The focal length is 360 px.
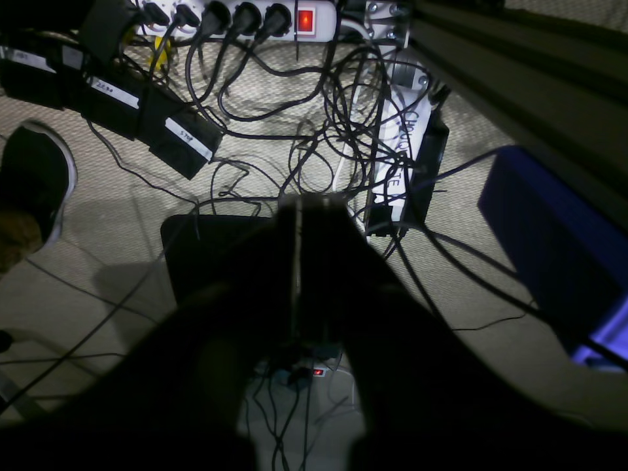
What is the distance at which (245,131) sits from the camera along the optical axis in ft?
2.35

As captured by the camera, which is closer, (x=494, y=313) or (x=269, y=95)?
(x=269, y=95)

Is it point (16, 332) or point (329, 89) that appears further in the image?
point (16, 332)

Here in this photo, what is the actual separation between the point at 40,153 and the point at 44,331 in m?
0.70

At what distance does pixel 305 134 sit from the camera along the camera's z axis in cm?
71.1

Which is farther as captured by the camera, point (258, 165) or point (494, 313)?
point (494, 313)

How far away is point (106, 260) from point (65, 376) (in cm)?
64.2

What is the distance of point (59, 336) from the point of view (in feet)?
3.69

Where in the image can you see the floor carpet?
[103,216]

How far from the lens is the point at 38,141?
700 mm

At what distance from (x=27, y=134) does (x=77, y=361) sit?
0.84m

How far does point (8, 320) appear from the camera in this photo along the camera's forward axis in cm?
110.0

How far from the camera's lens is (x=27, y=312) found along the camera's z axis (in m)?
1.07

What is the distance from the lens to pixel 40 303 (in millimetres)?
1041

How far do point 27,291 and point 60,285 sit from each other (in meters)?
0.12

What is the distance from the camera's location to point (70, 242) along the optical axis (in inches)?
35.62

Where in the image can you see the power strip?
(328, 21)

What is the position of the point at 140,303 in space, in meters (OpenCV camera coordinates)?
(-0.499, 0.197, 1.013)

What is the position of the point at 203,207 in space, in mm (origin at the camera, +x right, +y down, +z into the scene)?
(-256, -64, 819)
